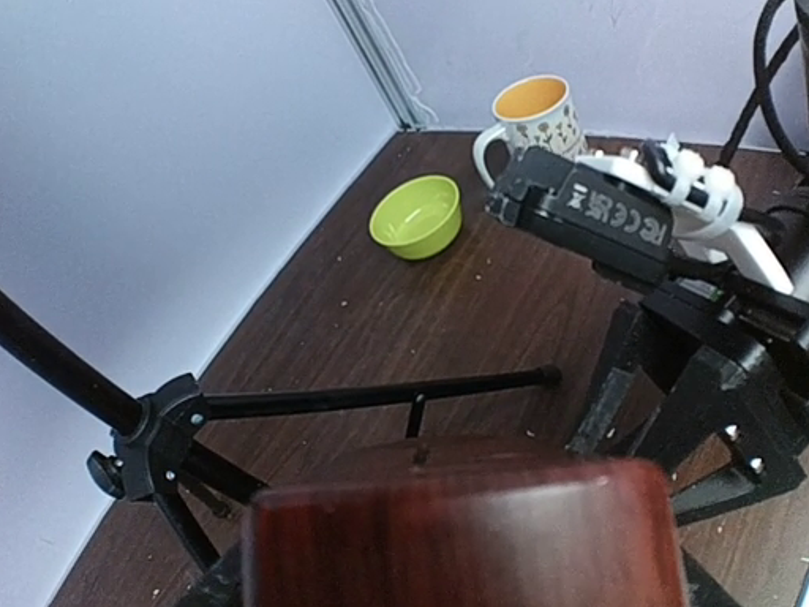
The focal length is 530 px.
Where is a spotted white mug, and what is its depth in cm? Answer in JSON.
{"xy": [531, 98], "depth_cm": 58.3}
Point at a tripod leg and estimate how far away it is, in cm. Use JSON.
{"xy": [174, 506], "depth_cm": 21.3}
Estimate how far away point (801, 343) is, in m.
0.121
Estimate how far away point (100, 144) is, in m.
0.535
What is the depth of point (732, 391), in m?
0.131
